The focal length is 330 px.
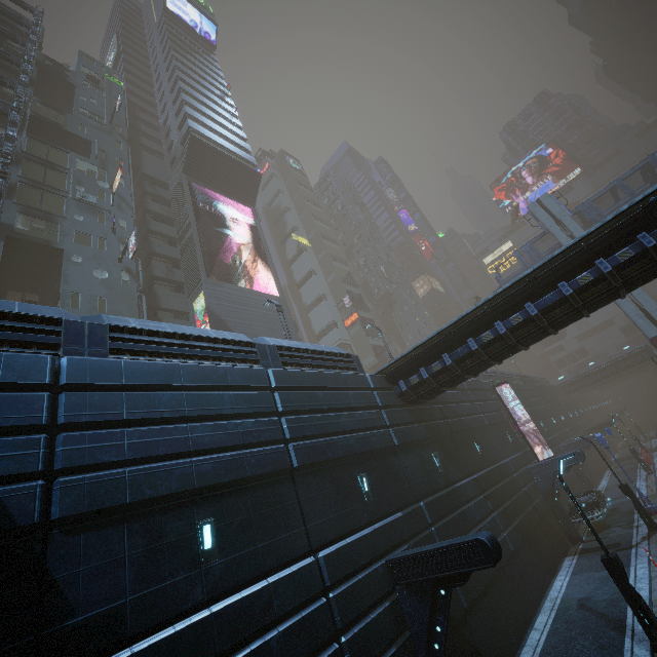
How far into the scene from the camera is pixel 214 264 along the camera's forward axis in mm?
48625

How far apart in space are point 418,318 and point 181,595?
65.3 metres

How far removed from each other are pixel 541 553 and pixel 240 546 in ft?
61.5

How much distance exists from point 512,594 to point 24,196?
37.8 metres

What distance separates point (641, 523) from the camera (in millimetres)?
20531

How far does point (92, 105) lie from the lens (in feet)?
113

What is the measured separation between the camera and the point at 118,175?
102 feet

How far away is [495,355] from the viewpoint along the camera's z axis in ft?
48.0

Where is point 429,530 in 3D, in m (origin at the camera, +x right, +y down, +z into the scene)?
(4.00, 7.99, 13.01)

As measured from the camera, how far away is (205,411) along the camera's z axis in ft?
30.9

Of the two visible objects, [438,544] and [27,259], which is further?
[27,259]

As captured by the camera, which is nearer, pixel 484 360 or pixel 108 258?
pixel 484 360

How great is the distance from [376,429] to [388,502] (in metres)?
2.99

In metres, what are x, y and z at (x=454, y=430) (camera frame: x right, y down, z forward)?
(7.36, 5.98, 19.23)

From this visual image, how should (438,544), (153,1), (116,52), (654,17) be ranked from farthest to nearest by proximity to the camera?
(654,17)
(153,1)
(116,52)
(438,544)

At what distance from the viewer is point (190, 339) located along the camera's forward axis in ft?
36.7

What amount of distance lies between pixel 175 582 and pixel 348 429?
24.5 ft

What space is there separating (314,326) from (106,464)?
2046 inches

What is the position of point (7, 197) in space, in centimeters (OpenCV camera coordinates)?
(-2199, -897, 2252)

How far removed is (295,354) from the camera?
14195mm

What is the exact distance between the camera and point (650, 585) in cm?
1370

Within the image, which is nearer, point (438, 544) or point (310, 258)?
point (438, 544)

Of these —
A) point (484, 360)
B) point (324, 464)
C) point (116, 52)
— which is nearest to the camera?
point (324, 464)
